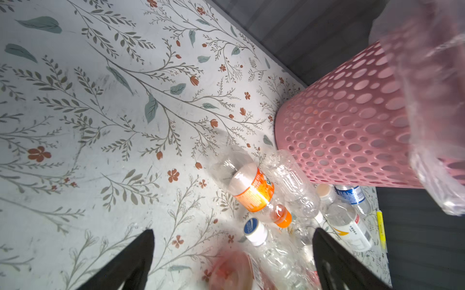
Input: In a straight line, how far is the orange-cap bottle at (236, 173) from the fingertips (meters)?
Output: 0.141
Input: How far in front of the tool tip does the orange label at (254, 198) sit along the gripper's axis, ignoring sideways offset (meters)?
Output: 0.115
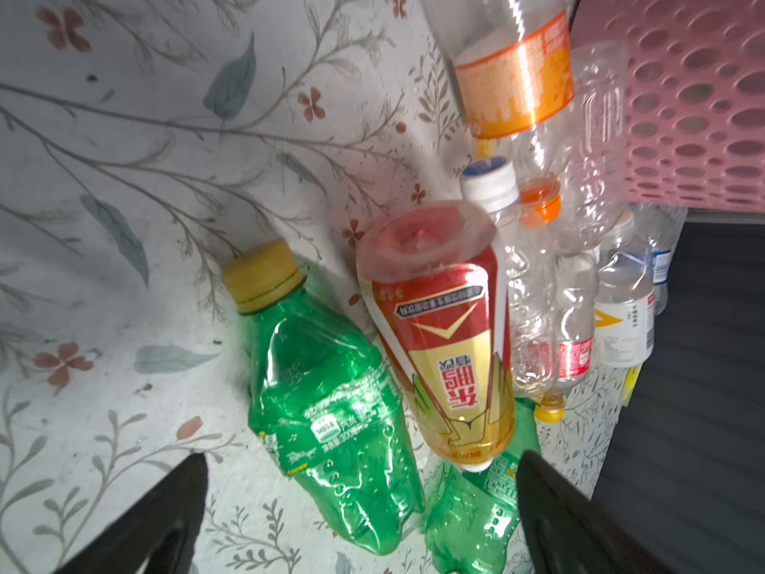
Input: In a straight line, how far is the orange label at (518, 84) from the fingertips (meters)?
Output: 0.187
Input: How far in front of the tool tip does the green bottle at (326, 417) sit along the gripper's axis, ignoring sideways offset (meters)?
Output: 0.043
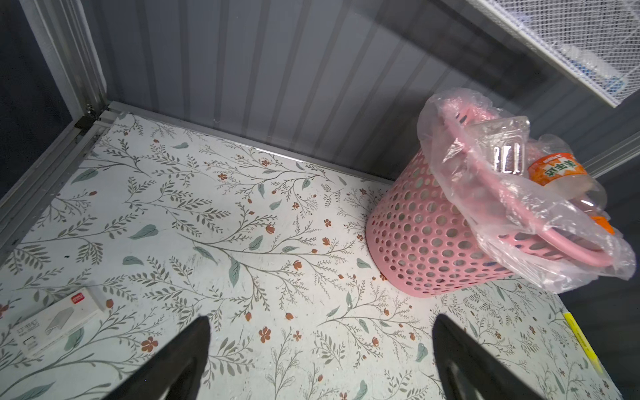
Input: In a straight line, how far is the orange label at (556, 165) from the fingertips (meters)?
Output: 0.415
Input: How far in front of the tool tip does the small white staple box at (67, 314) sit along the gripper's axis, ignoring sideways offset (meters)?
Output: 0.096
